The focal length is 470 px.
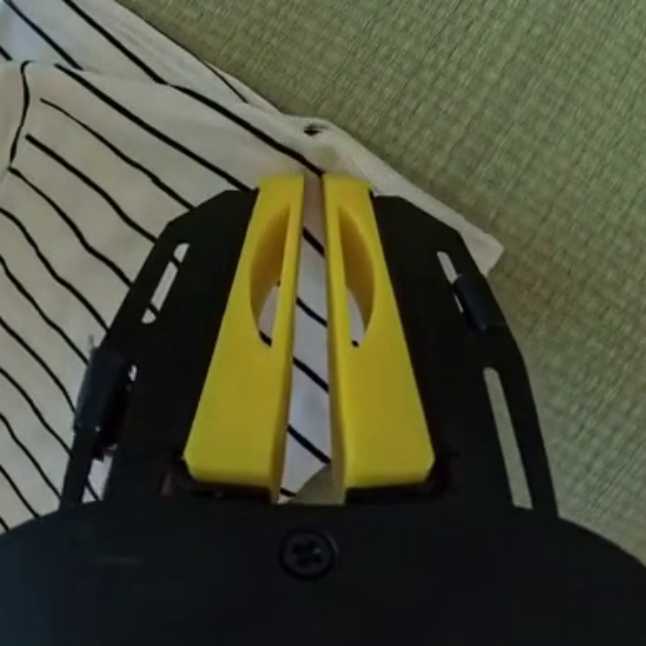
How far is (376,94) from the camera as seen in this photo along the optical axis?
0.632 ft

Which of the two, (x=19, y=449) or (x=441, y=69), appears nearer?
(x=441, y=69)

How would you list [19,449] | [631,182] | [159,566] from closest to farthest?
[159,566], [631,182], [19,449]

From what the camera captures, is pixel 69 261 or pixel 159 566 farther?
pixel 69 261

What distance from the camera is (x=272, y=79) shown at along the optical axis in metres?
0.20

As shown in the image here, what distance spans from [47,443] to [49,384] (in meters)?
0.04

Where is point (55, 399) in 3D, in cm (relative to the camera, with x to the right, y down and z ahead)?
(-14.4, 4.9, 23.9)

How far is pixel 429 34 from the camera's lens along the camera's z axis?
0.594ft

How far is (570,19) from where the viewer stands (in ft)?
0.55

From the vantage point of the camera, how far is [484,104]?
0.19m

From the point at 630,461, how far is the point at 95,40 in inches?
13.85

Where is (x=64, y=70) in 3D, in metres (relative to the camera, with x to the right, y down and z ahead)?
(-0.133, -0.120, 0.192)

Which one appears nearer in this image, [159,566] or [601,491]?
[159,566]

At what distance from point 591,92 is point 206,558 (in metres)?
0.22

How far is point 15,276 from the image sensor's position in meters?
0.23

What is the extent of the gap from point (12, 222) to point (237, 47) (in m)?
0.15

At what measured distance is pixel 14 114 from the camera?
202mm

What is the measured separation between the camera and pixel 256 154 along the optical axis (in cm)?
18.7

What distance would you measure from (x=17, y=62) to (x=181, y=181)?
0.12m

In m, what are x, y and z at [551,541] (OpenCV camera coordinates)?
(0.028, 0.029, 0.055)

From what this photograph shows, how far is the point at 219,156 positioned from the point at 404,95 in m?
0.09

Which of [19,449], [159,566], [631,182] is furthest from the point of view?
[19,449]

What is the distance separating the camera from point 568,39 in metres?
0.17
